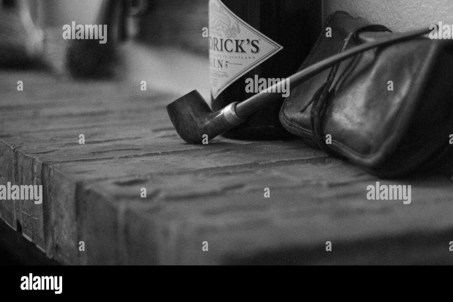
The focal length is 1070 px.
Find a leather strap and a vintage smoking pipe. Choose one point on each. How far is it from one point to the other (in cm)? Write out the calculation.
Leather strap: pixel (329, 87), depth ~ 78.7 cm
Vintage smoking pipe: pixel (235, 113), depth ~ 81.3 cm
Offset in the image plane ~ 7.3 cm
Depth offset = 81.3 - 78.7 = 2.6 cm
Distance = sqrt(offset in the image plane**2 + depth offset**2) = sqrt(7.3**2 + 2.6**2) = 7.7 cm
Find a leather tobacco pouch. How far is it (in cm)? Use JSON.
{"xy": [380, 98], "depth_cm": 73.6}
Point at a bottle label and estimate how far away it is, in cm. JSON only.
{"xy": [233, 45], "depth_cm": 85.0}
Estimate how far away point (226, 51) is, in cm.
85.5
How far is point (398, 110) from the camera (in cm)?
71.7
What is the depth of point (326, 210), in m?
0.67
